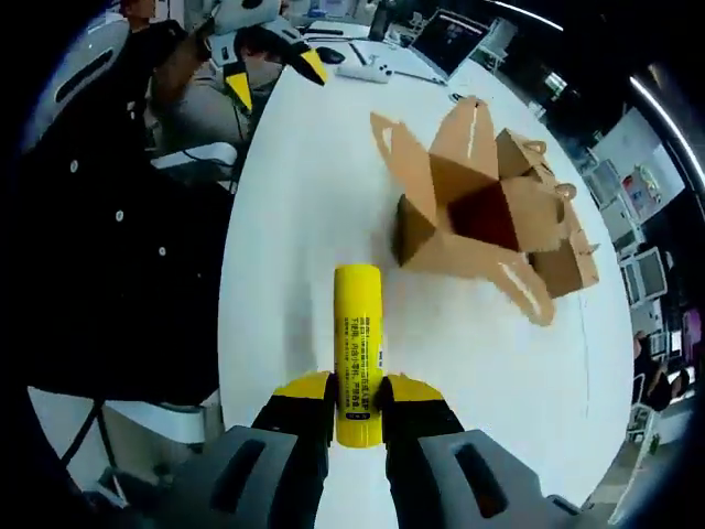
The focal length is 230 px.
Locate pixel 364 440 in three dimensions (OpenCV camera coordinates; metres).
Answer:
(0.003, 0.087, 0.092)

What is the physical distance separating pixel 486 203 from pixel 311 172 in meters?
0.211

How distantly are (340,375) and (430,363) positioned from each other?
0.439 ft

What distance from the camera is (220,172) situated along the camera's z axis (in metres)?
0.430

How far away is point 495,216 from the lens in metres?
0.218

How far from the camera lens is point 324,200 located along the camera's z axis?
0.251 meters

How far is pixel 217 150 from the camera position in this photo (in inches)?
15.84

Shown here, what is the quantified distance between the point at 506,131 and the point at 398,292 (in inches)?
13.94

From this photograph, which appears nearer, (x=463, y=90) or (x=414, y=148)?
(x=414, y=148)

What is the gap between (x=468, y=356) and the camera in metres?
0.214

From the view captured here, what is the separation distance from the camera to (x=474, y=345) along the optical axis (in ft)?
0.724

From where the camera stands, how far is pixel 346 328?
0.109 metres

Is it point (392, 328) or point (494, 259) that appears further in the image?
point (392, 328)

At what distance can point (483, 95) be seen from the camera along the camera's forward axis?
1.907 feet

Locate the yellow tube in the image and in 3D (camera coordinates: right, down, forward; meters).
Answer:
(358, 351), at (0.000, 0.041, 0.105)

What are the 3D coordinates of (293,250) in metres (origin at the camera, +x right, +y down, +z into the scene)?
(-0.063, -0.015, 0.221)

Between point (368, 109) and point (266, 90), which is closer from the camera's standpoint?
point (368, 109)

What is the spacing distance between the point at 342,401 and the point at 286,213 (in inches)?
7.66
